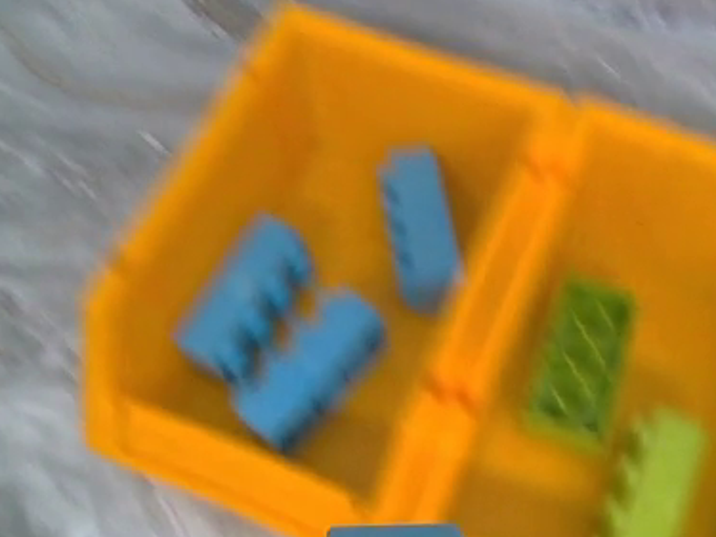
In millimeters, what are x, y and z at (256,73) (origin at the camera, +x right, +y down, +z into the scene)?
(-37, -72, 288)

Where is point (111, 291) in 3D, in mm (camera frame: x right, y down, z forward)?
(-80, 8, 251)

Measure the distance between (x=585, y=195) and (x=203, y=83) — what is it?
202 mm

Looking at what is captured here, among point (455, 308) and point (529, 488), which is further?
point (529, 488)

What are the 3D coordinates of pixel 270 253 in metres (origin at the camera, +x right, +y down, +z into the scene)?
(-0.034, -0.006, 0.300)

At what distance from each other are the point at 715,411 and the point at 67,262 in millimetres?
288

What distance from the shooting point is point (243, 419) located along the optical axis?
302mm

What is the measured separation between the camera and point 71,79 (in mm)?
398

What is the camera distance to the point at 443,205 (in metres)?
0.307

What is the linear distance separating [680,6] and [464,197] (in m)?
0.171

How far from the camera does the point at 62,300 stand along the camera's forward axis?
340mm

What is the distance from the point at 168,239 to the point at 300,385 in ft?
0.227

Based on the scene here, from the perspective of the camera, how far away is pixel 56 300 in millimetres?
340

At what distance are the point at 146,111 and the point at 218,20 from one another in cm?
6.7

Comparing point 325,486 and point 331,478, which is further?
point 331,478

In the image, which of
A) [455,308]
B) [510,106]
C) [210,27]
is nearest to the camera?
[455,308]

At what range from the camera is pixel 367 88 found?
1.016 feet

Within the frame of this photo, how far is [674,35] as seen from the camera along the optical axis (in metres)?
0.394

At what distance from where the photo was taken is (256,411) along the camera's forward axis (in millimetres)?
273

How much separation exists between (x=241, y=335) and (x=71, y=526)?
0.332ft

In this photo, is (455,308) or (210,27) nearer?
(455,308)

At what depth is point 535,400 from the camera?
0.276 metres

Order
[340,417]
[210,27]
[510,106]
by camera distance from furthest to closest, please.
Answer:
[210,27] > [340,417] > [510,106]
